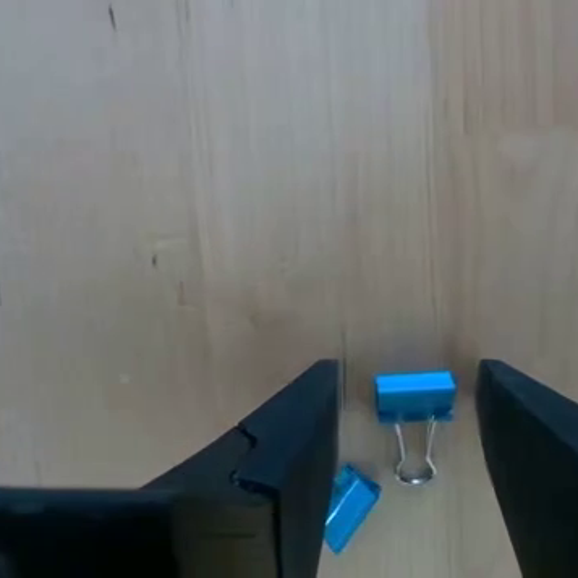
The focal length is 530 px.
### In which direction and by how much should the end effector translate sideways to align with the small blue binder clip located at (415, 397)? Report lengths in millimetres. Roughly is fine. Tell me briefly.
4mm to the right or so.

